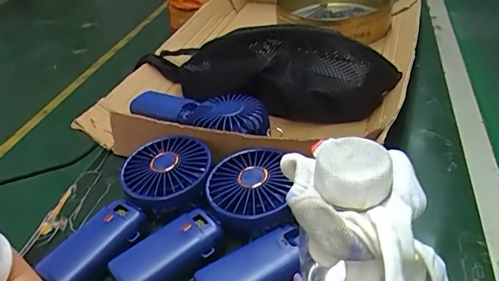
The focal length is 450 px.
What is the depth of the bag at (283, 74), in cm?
55.5
